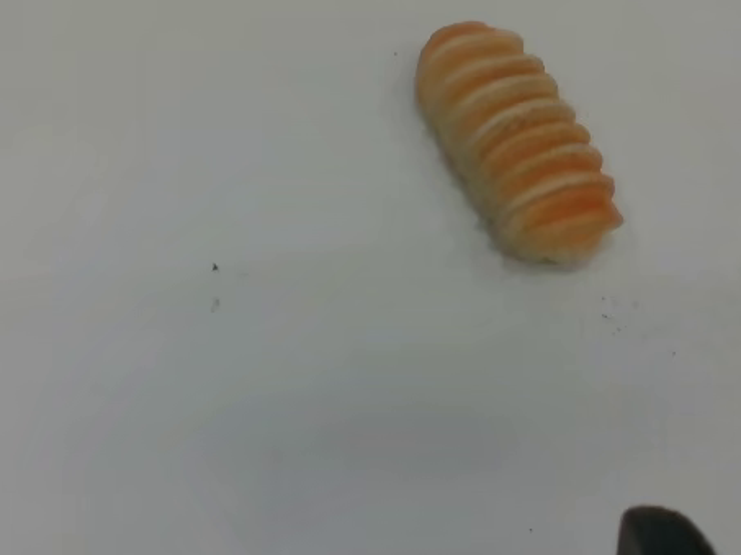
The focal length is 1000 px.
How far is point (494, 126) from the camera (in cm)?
46.4
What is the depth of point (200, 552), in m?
0.444
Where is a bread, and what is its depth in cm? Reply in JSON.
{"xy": [517, 139], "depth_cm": 45.9}
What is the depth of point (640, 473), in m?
0.444
